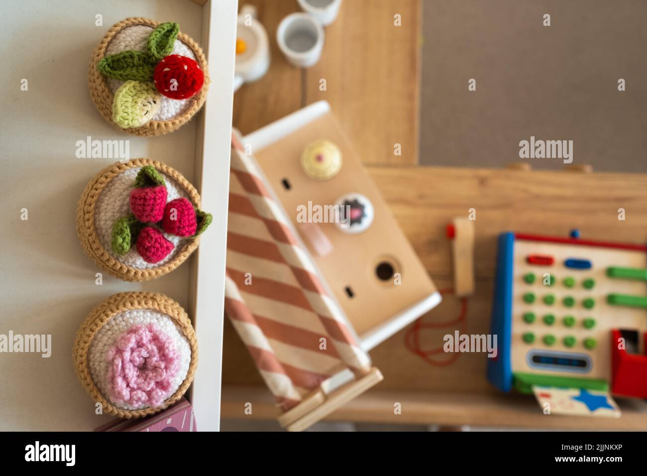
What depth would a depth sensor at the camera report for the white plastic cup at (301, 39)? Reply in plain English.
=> Looks like 0.718 metres.
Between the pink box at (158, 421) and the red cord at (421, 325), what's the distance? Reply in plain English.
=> Somewhere around 0.384 metres.
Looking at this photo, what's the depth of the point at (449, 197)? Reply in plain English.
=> Close to 0.725 metres.
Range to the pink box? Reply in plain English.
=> I'd estimate 0.393 metres.
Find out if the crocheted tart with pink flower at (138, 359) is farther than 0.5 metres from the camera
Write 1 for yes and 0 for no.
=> 0
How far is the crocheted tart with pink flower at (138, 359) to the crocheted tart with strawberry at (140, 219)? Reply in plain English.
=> The distance is about 0.079 metres.
